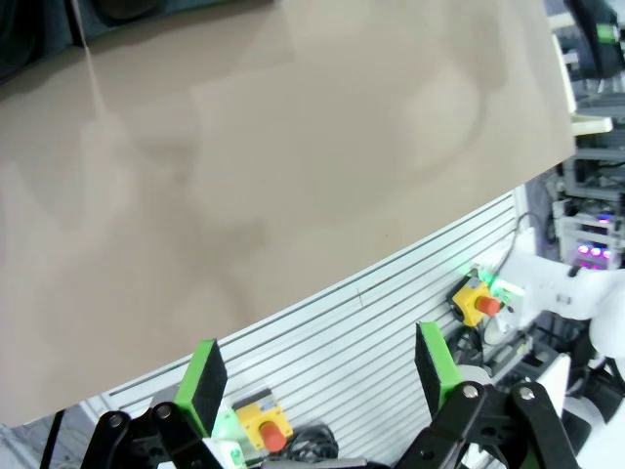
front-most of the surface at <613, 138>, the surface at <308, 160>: The surface at <308, 160>
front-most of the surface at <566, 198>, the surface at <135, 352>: The surface at <135, 352>
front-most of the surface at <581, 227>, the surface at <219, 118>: The surface at <219, 118>
